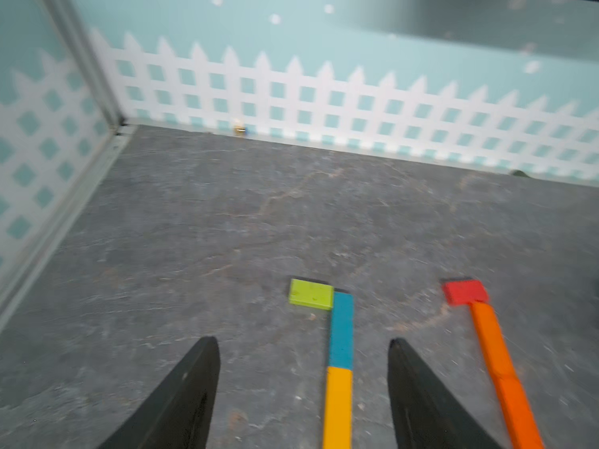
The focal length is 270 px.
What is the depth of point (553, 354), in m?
0.382
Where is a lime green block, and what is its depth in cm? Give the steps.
Position in the image: (311, 294)
Endpoints: (290, 290), (333, 298)
Apparent span = √((333 - 290)² + (298 - 290)²) = 44 px
Real span ≈ 6.2 cm
Depth = focal length · real span / apparent span = 270 · 6.2 / 44 = 38.0 cm
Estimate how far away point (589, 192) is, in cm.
60.1
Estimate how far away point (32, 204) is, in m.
0.439
